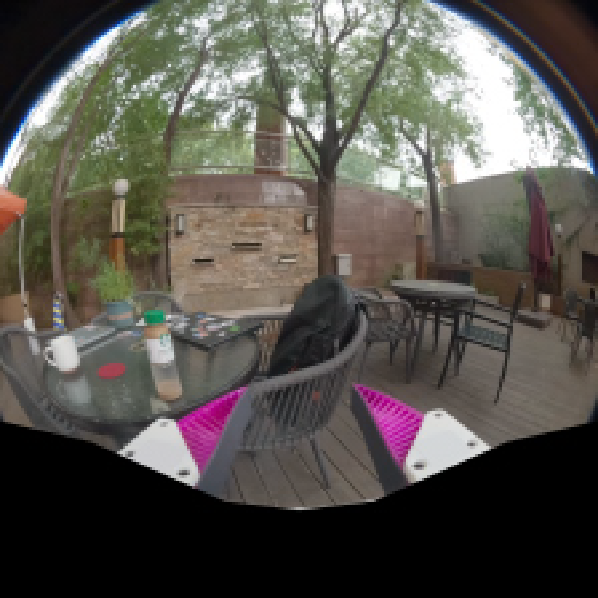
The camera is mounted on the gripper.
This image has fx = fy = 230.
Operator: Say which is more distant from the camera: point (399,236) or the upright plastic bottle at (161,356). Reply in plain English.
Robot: Point (399,236).
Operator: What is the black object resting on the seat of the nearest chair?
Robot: A backpack
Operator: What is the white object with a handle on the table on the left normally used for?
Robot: It is normally used for drinking beverages such as coffee or tea.
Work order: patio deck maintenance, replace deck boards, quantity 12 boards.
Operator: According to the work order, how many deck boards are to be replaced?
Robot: 12 boards
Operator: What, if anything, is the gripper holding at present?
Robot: The gripper is not holding anything.
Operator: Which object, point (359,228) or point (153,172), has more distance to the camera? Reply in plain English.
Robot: It would be point (359,228).
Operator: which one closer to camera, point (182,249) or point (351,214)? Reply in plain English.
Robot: Point (182,249) is nearer.
